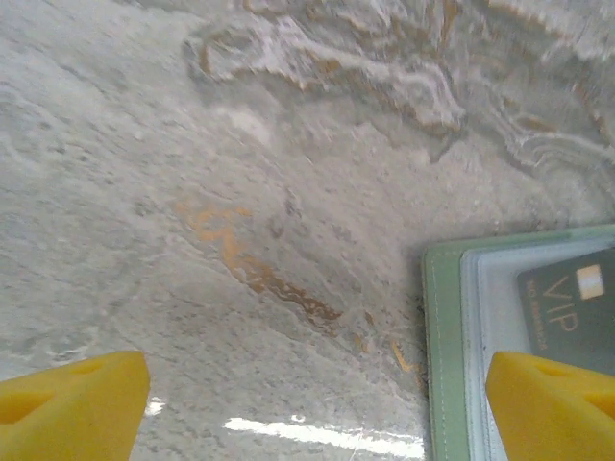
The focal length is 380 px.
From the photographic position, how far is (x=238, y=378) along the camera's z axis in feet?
0.446

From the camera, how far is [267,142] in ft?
0.448

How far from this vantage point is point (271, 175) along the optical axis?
13.7cm

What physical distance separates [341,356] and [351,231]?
46mm

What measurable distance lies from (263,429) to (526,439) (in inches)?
3.56

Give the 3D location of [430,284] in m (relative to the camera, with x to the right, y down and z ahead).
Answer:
(0.041, 0.019, 0.131)

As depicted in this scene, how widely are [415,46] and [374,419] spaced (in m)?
0.139

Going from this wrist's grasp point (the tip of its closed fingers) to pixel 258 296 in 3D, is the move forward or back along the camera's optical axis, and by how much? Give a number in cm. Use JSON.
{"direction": "forward", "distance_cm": 4.4}

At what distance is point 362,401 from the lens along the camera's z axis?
0.138m

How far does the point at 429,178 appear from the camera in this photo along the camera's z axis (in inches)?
5.50

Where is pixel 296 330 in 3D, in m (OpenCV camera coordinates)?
(-0.006, 0.036, 0.137)

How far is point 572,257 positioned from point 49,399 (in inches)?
6.20

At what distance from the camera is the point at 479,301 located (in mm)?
130

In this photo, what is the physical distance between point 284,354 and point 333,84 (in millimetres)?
101

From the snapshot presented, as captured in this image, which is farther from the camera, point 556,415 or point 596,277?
point 596,277

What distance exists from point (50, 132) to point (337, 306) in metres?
0.120

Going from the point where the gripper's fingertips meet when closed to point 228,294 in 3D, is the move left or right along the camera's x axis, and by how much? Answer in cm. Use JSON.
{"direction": "left", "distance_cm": 3.2}

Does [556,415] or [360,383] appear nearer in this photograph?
[556,415]

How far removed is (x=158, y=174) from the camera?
135 millimetres

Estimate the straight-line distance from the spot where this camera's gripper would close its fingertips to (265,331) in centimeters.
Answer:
4.7

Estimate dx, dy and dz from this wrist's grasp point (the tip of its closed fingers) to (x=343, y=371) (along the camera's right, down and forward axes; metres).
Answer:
(0.010, 0.016, 0.045)

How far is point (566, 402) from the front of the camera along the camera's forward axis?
6.5cm

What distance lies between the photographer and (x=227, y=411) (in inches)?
5.35

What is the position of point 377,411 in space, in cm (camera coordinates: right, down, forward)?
(2.4, 6.7, 13.9)
